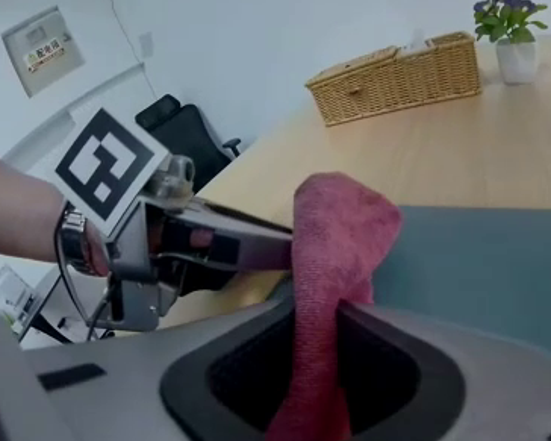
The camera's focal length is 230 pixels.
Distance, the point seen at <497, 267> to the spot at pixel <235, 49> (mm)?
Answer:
1427
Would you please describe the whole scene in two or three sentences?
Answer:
In the foreground, a reddish cloth is held between grippers, and a person's arm with a wristband is visible at the left next to a gripper with a black-and-white marker. Behind them is a light wooden table with a dark teal mat, a wicker basket and a potted plant with purple flowers. A black office chair and white walls are in the background.
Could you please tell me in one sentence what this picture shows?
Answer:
A reddish-pink cloth is held up close to the camera at a gripper, with a second gripper carrying a black-and-white square marker beside it and a wooden table behind.
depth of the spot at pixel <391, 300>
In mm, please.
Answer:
131
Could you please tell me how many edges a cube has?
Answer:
A cube has twelve edges.
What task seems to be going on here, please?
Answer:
A reddish cloth seems to be being handled with two grippers, perhaps to fold or spread it.
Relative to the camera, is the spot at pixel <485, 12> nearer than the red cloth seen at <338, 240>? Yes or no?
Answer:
No
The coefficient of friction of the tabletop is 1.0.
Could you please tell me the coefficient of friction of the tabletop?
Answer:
It is 1.0.
